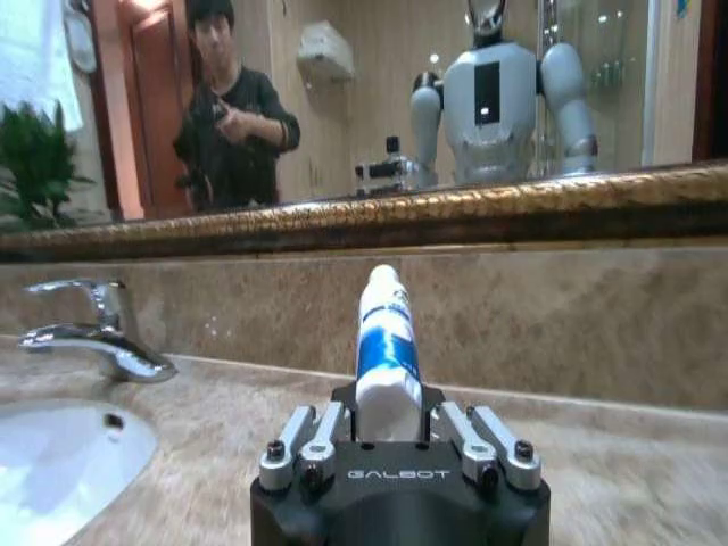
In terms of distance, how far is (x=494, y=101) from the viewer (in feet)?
3.612

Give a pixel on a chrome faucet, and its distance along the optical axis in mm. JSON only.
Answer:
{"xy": [91, 336], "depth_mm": 515}

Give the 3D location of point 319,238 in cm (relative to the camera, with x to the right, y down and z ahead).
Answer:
(-6.4, -4.3, 49.2)

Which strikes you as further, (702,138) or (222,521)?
(702,138)

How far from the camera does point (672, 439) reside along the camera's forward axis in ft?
1.079

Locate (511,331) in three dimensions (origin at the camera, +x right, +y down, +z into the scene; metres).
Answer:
(0.161, 0.042, 0.414)

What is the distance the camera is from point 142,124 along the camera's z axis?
7.424 feet

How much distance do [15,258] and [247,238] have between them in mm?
653

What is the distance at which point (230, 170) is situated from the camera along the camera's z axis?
1.568 meters

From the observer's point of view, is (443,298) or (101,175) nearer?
(443,298)

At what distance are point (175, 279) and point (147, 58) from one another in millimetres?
2115

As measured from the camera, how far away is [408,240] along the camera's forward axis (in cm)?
44.8

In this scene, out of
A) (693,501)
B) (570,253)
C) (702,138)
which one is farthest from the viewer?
(702,138)

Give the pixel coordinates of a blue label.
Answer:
(385, 336)

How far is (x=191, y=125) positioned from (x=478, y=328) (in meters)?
1.476

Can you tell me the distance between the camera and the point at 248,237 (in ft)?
1.750

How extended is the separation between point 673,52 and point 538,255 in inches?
60.72

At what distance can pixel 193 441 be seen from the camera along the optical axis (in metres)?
0.395

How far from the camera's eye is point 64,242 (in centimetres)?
70.7
